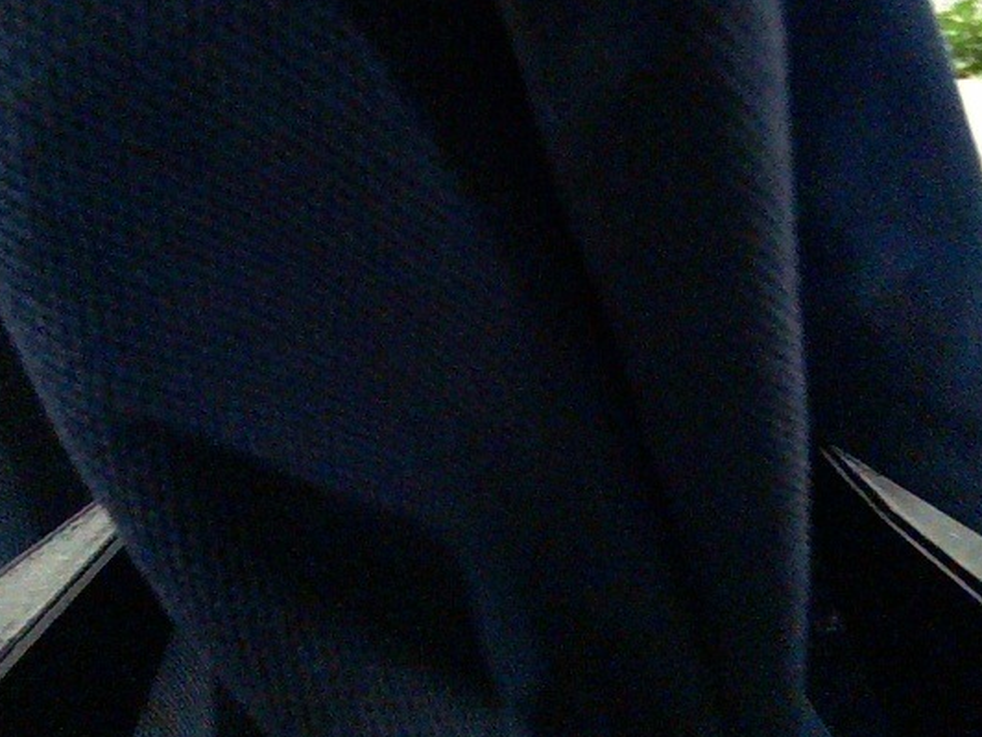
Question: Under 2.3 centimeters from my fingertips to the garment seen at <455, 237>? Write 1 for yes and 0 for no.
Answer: 0

